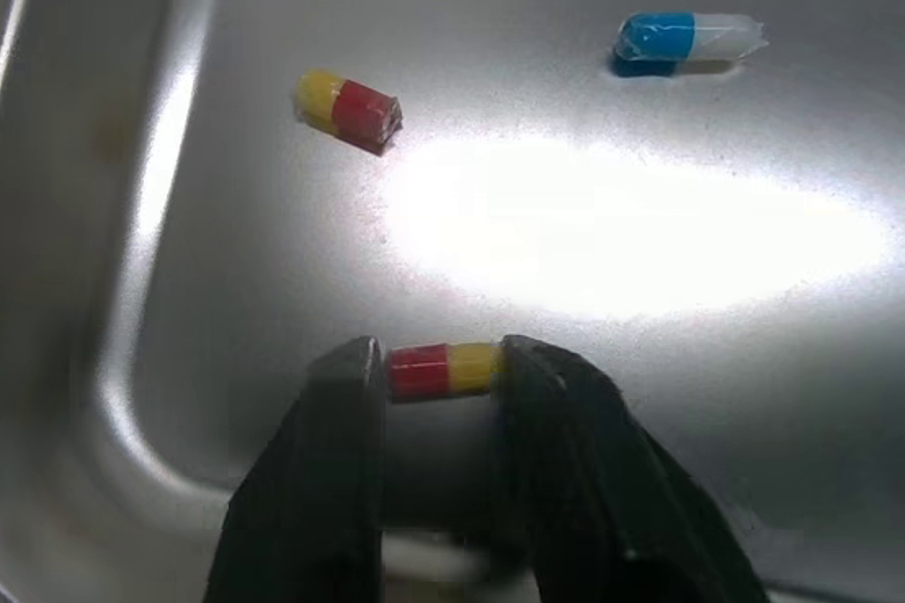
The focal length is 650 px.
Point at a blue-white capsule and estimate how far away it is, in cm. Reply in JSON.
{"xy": [673, 36], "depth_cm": 10.4}
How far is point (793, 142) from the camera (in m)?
0.107
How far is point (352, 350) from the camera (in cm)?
9.2
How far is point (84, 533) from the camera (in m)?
0.093
